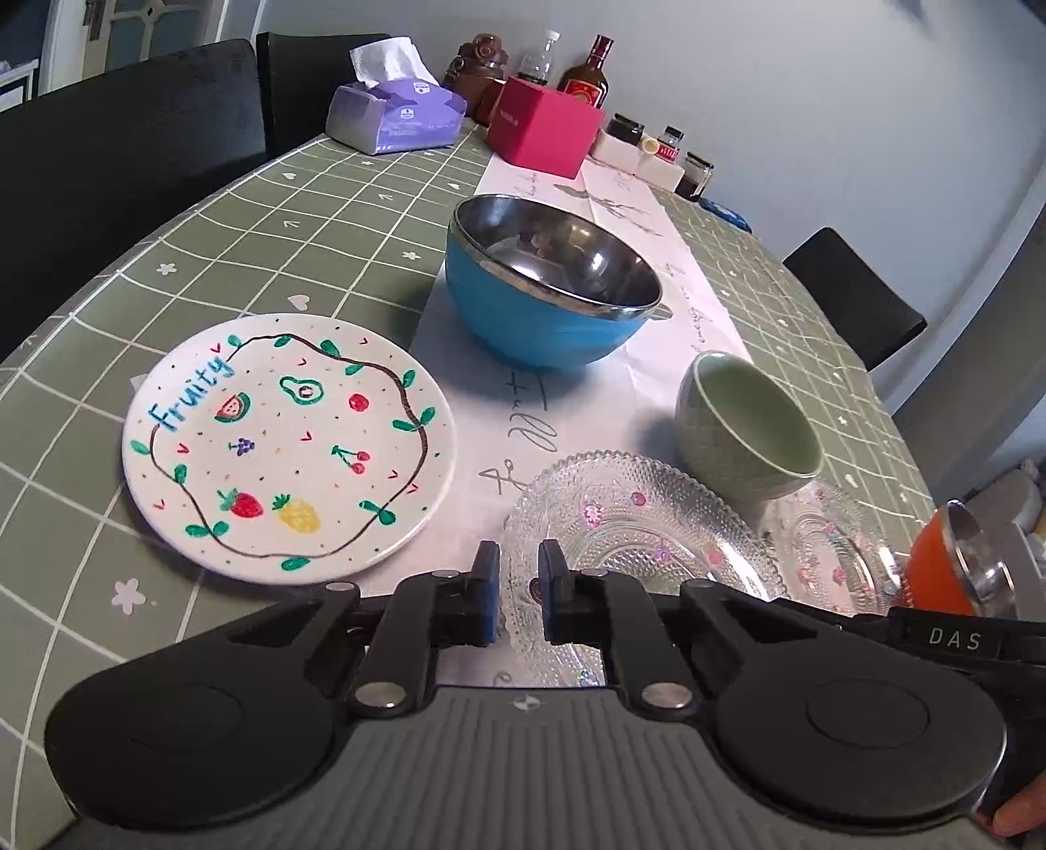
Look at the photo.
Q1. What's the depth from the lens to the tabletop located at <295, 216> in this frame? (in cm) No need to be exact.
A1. 33 cm

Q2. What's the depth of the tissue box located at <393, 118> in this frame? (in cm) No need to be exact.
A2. 45 cm

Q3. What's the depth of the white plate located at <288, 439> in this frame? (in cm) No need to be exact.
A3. 19 cm

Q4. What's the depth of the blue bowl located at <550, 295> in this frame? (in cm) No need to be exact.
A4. 22 cm

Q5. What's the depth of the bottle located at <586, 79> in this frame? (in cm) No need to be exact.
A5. 77 cm

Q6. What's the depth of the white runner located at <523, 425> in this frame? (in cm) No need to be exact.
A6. 26 cm

